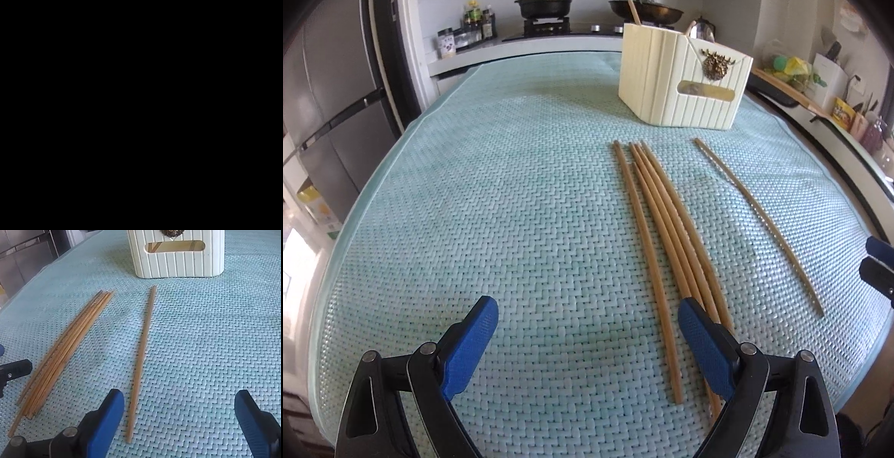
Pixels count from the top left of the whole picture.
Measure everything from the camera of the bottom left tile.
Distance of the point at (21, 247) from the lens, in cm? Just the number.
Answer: 101.8
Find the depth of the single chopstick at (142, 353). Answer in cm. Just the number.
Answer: 22.2
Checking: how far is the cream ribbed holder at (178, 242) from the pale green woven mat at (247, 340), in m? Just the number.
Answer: 0.185
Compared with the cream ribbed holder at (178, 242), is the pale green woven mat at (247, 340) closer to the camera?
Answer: yes
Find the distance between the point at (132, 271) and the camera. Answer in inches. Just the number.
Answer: 15.3
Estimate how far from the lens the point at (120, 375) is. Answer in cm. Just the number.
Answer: 21.1
